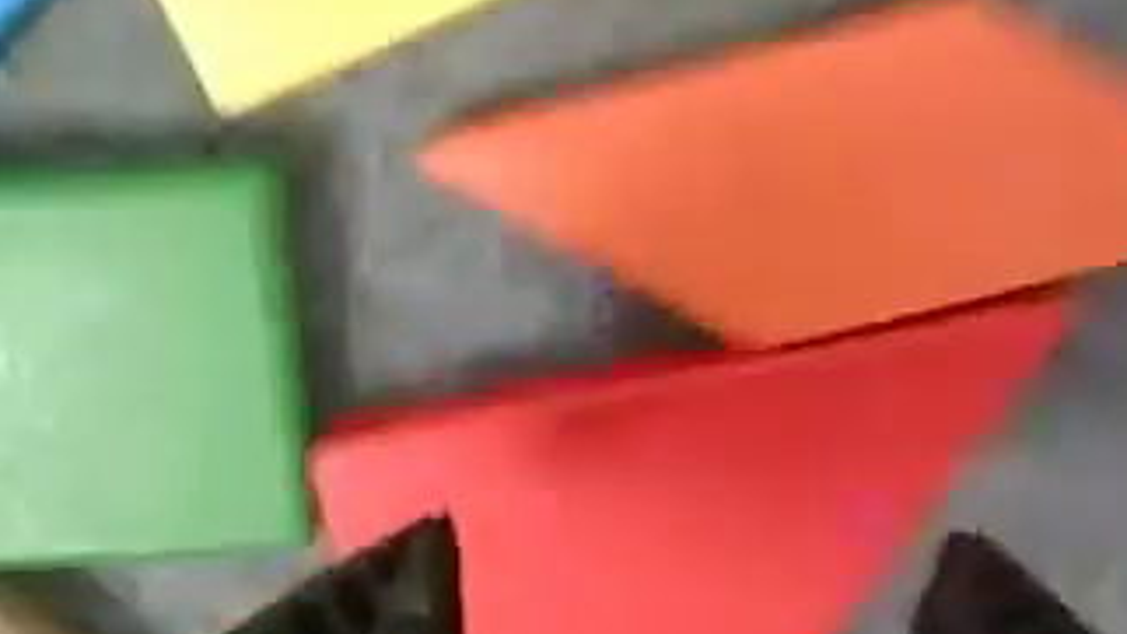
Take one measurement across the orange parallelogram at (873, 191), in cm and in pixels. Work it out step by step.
Actual size ~ 2.6 cm
Endpoints: (834, 24), (904, 317)
Apparent size = sqrt((904 - 834)**2 + (317 - 24)**2) = 301 px
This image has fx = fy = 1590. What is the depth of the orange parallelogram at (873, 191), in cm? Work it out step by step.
Distance from the camera = focal length * actual size / apparent size = 1590 * 2.6 / 301 = 13.7 cm
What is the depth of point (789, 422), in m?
0.143
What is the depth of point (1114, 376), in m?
0.151
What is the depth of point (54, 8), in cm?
14.4
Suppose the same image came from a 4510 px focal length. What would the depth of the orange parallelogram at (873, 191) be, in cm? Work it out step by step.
Distance from the camera = focal length * actual size / apparent size = 4510 * 2.6 / 301 = 39.0 cm
